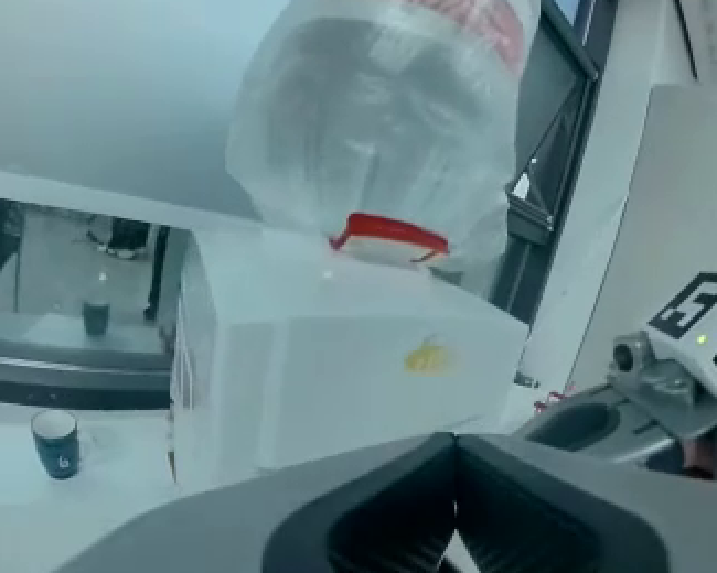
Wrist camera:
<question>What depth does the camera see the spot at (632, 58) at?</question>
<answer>~0.997 m.</answer>
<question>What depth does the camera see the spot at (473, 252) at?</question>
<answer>~0.356 m.</answer>
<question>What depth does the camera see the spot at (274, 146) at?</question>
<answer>~0.269 m.</answer>
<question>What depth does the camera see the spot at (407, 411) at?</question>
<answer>~0.248 m.</answer>
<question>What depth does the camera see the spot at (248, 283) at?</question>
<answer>~0.220 m.</answer>
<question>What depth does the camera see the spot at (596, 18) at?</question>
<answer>~1.113 m.</answer>
